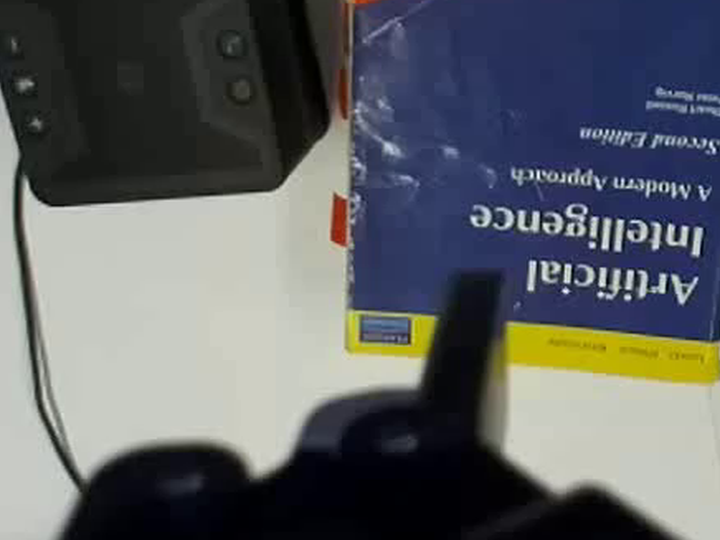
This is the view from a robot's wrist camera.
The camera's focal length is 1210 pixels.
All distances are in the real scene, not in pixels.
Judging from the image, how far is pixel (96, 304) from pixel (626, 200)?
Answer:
0.281 meters
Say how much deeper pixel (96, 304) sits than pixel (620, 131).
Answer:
0.127 meters
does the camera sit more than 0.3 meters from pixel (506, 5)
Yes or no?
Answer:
yes
